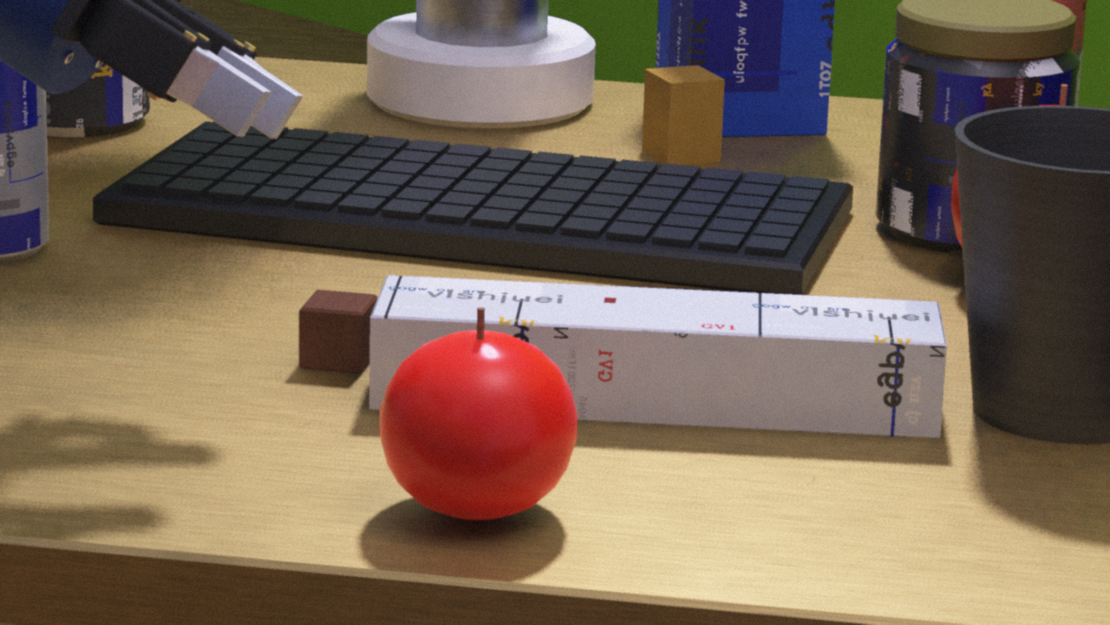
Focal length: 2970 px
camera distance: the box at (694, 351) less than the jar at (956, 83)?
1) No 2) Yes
2
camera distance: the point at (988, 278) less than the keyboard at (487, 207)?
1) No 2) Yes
2
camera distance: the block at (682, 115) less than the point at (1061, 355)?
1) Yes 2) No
2
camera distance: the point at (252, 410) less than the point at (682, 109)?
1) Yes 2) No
1
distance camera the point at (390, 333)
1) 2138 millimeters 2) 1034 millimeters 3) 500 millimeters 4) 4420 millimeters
2
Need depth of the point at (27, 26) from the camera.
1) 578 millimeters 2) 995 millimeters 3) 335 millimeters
2
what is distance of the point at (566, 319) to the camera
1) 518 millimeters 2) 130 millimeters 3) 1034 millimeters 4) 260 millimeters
3
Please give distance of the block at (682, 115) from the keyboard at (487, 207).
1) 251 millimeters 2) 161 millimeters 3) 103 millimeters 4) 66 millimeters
2
